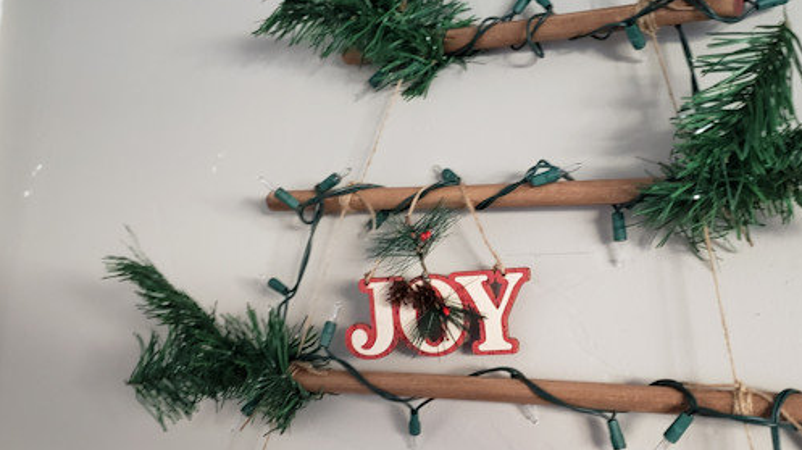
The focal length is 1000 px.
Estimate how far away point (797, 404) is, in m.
0.661
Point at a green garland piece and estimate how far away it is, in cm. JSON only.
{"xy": [760, 149], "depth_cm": 63.4}
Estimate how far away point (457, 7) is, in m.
0.777
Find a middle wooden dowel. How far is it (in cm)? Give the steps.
Location: (486, 191)
Edge pixels: (267, 204), (651, 181)
Size in the image = sqrt((651 - 267)**2 + (204 - 181)**2) = 385 px
True size ~ 27.8 cm
Depth = focal length * true size / size in the image = 1000 * 27.8 / 385 = 72.2 cm
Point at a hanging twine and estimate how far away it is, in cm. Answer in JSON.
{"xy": [326, 249], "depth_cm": 81.3}
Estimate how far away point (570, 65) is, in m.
0.756
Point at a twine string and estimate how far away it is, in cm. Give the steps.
Location: (481, 229)
Edge pixels: (460, 183), (502, 273)
Size in the image = sqrt((502 - 460)**2 + (273 - 183)**2) = 99 px
True size ~ 7.4 cm
Depth = focal length * true size / size in the image = 1000 * 7.4 / 99 = 74.7 cm
